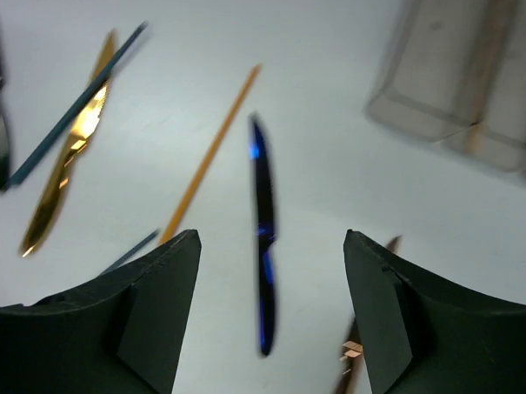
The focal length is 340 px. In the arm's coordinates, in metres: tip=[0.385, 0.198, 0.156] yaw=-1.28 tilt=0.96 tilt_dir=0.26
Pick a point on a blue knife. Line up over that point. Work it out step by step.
Blue knife: pixel (266, 234)
Where the gripper would land: (266, 231)
Gap right in the image: about 0.000 m
Gap up in the image: about -0.002 m
Image right, in the arm's axes = (cos(yaw), sin(yaw)) = (cos(-1.28), sin(-1.28)) = (0.287, -0.958)
Image up, in the arm's axes = (-sin(yaw), cos(yaw)) = (0.958, 0.287)
Move = gap right * image right + gap up * image up = 0.000 * (0.287, -0.958) + (-0.002) * (0.958, 0.287) = (-0.002, -0.001) m
Target = tip + move = (0.385, 0.198) + (-0.002, -0.001) = (0.383, 0.197) m
Distance to move = sqrt((-0.002)^2 + (-0.001)^2) = 0.002 m
Already lined up (within 0.02 m)? 0.002 < 0.02, so yes
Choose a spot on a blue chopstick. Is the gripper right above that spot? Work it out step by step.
Blue chopstick: pixel (83, 100)
Where the gripper would land: (266, 231)
Gap right in the image: about -0.164 m
Gap up in the image: about 0.118 m
Image right, in the arm's axes = (cos(yaw), sin(yaw)) = (cos(-1.28), sin(-1.28)) = (0.287, -0.958)
Image up, in the arm's axes = (-sin(yaw), cos(yaw)) = (0.958, 0.287)
Move = gap right * image right + gap up * image up = -0.164 * (0.287, -0.958) + 0.118 * (0.958, 0.287) = (0.066, 0.191) m
Target = tip + move = (0.385, 0.198) + (0.066, 0.191) = (0.451, 0.389) m
Distance to move = sqrt(0.066^2 + 0.191^2) = 0.202 m
Lined up (within 0.02 m)? 0.202 >= 0.02, so no
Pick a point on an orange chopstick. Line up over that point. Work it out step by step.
Orange chopstick: pixel (189, 195)
Where the gripper would land: (266, 231)
Gap right in the image: about -0.068 m
Gap up in the image: about 0.032 m
Image right, in the arm's axes = (cos(yaw), sin(yaw)) = (cos(-1.28), sin(-1.28)) = (0.287, -0.958)
Image up, in the arm's axes = (-sin(yaw), cos(yaw)) = (0.958, 0.287)
Move = gap right * image right + gap up * image up = -0.068 * (0.287, -0.958) + 0.032 * (0.958, 0.287) = (0.011, 0.074) m
Target = tip + move = (0.385, 0.198) + (0.011, 0.074) = (0.396, 0.272) m
Distance to move = sqrt(0.011^2 + 0.074^2) = 0.075 m
Already lined up (within 0.02 m)? 0.075 >= 0.02, so no
